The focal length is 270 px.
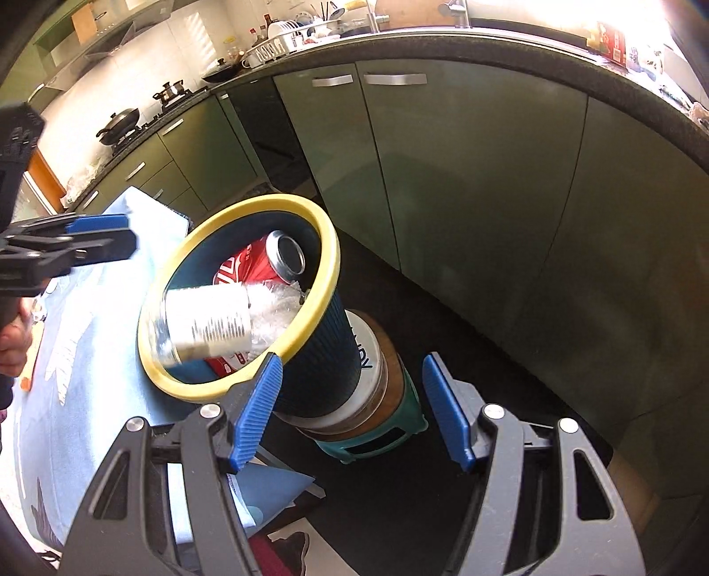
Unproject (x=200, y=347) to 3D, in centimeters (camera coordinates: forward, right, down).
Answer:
(18.7, -11.8, 4.5)

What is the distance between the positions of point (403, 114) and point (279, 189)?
117.8cm

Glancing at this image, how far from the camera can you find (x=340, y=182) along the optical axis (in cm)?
79.7

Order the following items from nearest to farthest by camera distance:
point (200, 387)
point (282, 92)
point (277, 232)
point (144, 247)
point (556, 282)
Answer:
point (200, 387)
point (277, 232)
point (144, 247)
point (556, 282)
point (282, 92)

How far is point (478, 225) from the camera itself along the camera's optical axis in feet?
1.51

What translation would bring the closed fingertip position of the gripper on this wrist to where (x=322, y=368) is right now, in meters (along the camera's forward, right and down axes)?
(0.139, -0.031, 0.044)

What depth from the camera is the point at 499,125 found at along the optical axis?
27.9 cm

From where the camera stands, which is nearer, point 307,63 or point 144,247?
point 144,247

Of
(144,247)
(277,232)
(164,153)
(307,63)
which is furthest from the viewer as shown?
(164,153)

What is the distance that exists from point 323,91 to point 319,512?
1.12m

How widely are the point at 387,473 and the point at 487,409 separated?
0.73m

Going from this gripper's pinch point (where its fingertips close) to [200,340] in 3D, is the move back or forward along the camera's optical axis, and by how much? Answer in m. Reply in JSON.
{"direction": "forward", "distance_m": 0.056}

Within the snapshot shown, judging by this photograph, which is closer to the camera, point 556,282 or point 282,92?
point 556,282

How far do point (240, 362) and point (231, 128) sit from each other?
1583 mm

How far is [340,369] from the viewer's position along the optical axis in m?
0.31

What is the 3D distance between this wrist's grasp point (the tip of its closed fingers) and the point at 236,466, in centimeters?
7.9

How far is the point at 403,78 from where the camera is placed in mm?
324

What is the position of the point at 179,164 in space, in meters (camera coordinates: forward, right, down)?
(1.242, -1.013, -0.736)

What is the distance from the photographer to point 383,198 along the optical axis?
2.216 ft

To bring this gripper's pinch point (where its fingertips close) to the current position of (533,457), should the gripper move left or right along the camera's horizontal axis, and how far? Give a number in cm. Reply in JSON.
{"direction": "right", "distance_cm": 5.6}

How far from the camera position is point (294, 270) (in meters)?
0.28

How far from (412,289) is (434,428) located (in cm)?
46.1

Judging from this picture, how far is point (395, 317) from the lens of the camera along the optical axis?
879 mm

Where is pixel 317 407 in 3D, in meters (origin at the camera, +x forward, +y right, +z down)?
(0.340, -0.047, 0.159)

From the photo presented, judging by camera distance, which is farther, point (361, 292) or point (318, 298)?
point (361, 292)

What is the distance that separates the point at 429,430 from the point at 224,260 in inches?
26.24

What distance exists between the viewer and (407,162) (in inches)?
19.56
